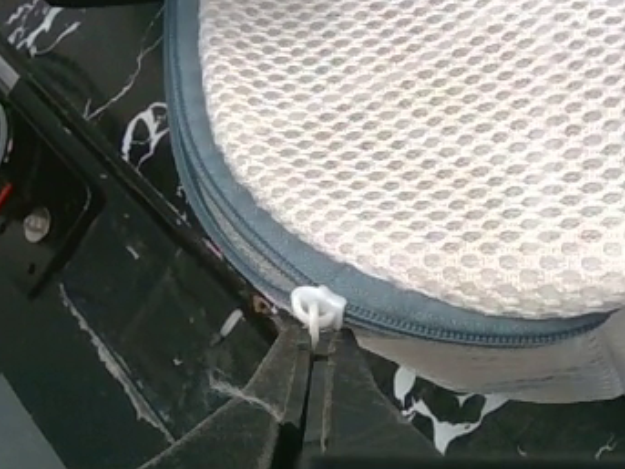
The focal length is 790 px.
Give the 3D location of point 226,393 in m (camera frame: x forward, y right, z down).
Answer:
(0.343, -0.037, 0.069)

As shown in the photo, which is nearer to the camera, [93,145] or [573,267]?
[573,267]

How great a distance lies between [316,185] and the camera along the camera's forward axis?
0.15m

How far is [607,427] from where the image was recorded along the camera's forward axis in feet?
0.82

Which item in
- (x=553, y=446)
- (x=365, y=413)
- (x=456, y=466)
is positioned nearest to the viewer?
(x=456, y=466)

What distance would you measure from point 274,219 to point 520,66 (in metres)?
0.05

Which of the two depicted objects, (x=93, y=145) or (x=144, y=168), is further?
(x=93, y=145)

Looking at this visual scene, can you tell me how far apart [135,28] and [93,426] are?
21.1cm

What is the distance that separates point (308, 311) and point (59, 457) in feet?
0.97

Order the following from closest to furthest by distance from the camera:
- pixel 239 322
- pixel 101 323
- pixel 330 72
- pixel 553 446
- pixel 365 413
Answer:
1. pixel 365 413
2. pixel 330 72
3. pixel 553 446
4. pixel 239 322
5. pixel 101 323

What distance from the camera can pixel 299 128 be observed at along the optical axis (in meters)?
0.16

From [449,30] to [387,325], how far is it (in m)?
0.06

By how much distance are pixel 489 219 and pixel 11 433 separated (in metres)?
0.35

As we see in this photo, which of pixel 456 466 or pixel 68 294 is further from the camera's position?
pixel 68 294

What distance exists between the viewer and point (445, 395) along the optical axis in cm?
28.5

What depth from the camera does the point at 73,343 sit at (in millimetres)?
401

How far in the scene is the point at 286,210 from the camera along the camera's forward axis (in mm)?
150

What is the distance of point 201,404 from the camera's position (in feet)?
1.14

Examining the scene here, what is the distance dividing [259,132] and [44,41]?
367 mm

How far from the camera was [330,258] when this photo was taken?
143mm

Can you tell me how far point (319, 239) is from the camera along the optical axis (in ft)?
0.47

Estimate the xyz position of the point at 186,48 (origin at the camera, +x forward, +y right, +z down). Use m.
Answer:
(0.177, -0.027, -0.041)

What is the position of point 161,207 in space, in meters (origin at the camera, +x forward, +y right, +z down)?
(0.395, -0.074, -0.013)
